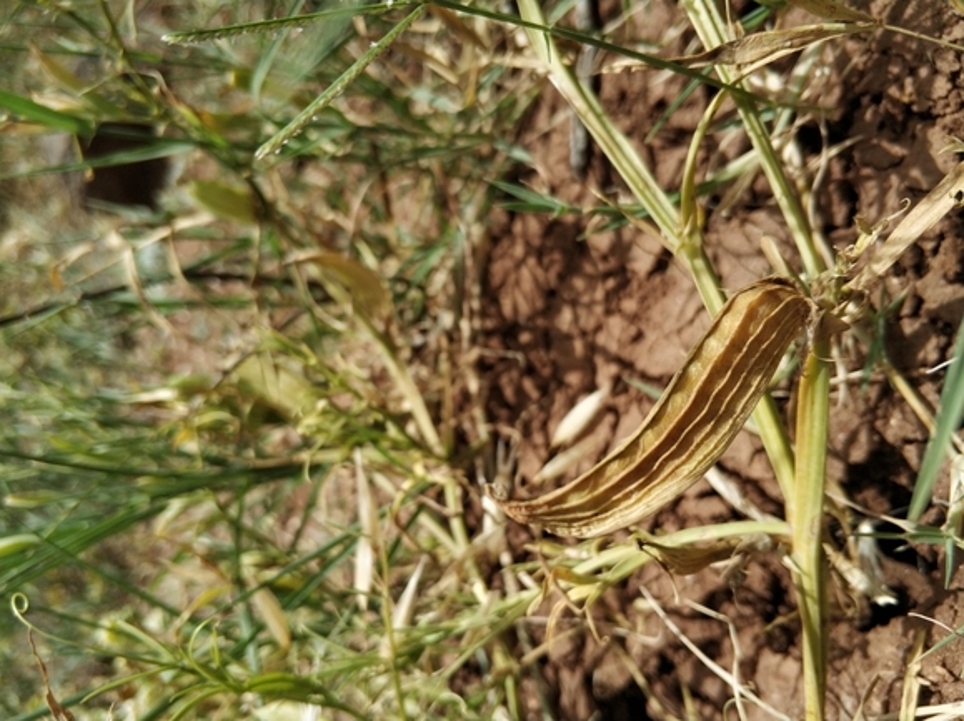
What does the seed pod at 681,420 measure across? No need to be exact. Roughly 1 cm
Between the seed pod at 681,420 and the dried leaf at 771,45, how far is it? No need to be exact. Roughly 5 cm
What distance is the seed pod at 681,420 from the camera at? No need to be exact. Roughly 19 cm
